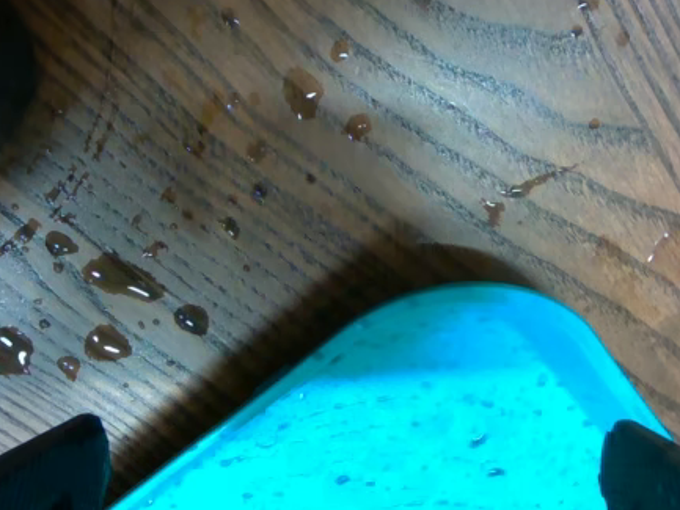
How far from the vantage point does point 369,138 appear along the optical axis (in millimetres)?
124

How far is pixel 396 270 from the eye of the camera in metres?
0.138

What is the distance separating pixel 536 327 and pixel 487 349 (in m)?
0.015

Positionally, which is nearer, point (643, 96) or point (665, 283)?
point (643, 96)

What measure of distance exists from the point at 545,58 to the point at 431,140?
0.109ft

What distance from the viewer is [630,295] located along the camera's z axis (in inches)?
5.90

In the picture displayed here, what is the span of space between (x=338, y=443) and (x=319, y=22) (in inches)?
4.55

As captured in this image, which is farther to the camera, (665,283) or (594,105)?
(665,283)

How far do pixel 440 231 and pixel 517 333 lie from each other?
0.039 meters

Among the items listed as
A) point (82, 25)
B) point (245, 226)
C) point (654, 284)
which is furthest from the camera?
point (654, 284)

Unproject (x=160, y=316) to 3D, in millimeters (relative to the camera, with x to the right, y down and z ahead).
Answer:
(-47, 16, 135)

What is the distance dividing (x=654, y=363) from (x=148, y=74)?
16.9cm

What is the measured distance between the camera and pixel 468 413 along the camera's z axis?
155 mm

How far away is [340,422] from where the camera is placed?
151 mm

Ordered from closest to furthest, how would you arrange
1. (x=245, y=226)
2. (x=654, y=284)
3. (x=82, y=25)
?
(x=82, y=25) < (x=245, y=226) < (x=654, y=284)

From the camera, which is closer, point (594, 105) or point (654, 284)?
point (594, 105)

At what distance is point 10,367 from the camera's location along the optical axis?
13.6cm

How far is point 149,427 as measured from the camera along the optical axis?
0.485ft

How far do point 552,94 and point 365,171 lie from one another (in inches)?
1.96

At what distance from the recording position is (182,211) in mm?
125

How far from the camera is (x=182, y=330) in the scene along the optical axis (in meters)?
0.137

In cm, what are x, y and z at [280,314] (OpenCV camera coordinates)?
(-1.6, 1.6, 13.9)

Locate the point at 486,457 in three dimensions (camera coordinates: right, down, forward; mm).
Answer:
(48, 66, 163)
